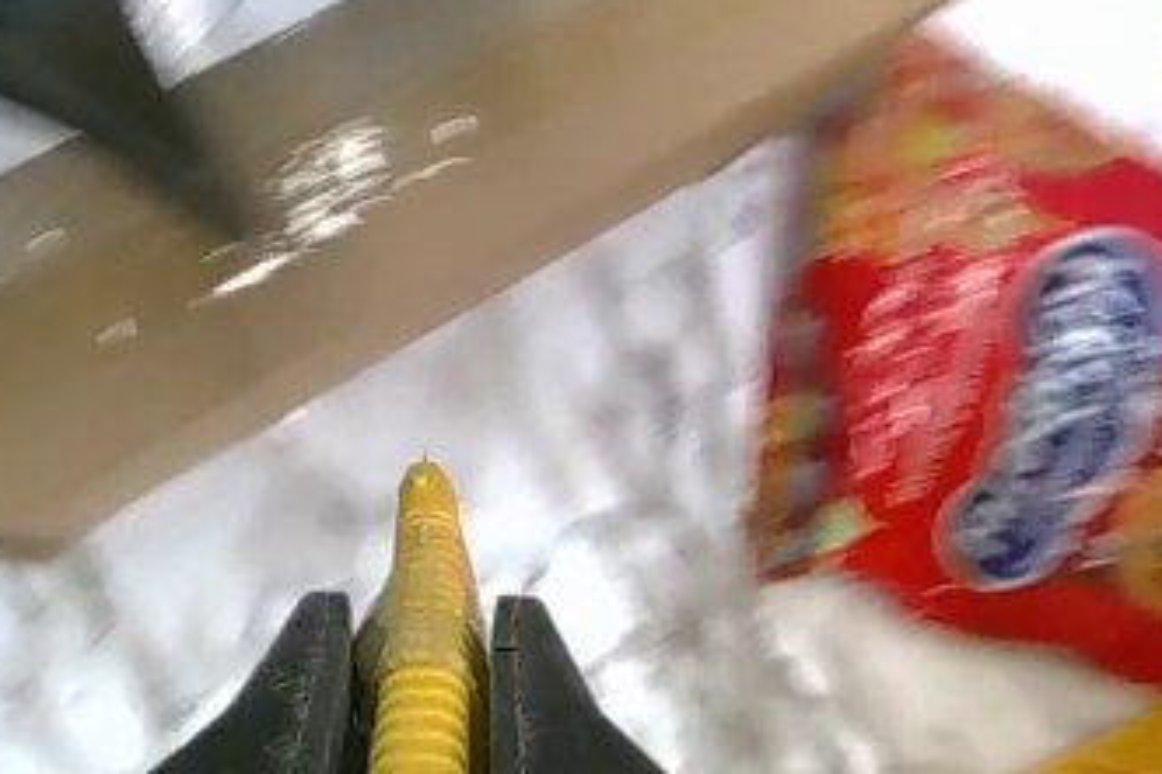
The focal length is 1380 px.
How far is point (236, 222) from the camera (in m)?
0.27
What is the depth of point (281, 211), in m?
0.27
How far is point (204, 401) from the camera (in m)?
0.27
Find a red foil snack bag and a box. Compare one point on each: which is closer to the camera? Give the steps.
Red foil snack bag: pixel (1051, 348), depth ≈ 47.2 cm
Box: pixel (498, 103), depth ≈ 28.9 cm
Depths: 28.9 < 47.2
Answer: box
